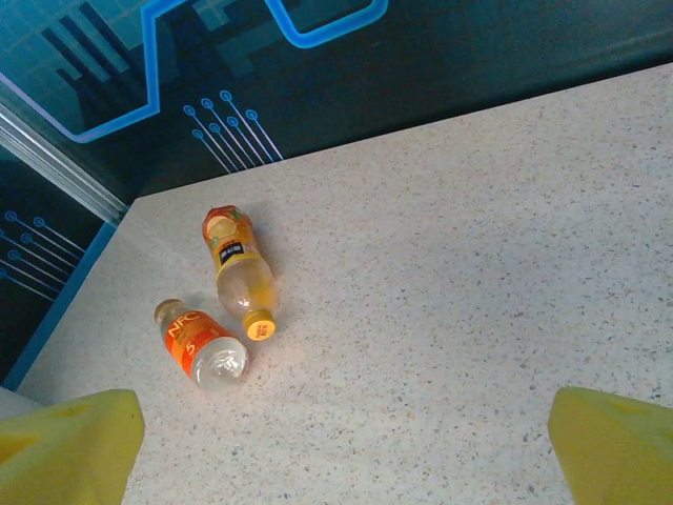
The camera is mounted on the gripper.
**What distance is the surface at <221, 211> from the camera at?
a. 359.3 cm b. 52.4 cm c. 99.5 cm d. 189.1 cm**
b. 52.4 cm

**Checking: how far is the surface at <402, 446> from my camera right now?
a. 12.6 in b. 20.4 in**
a. 12.6 in

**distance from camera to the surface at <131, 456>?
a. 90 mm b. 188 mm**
a. 90 mm

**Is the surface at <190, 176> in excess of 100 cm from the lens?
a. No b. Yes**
a. No

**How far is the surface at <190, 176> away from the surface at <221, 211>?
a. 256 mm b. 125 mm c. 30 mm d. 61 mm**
a. 256 mm

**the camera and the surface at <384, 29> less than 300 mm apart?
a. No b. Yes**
a. No

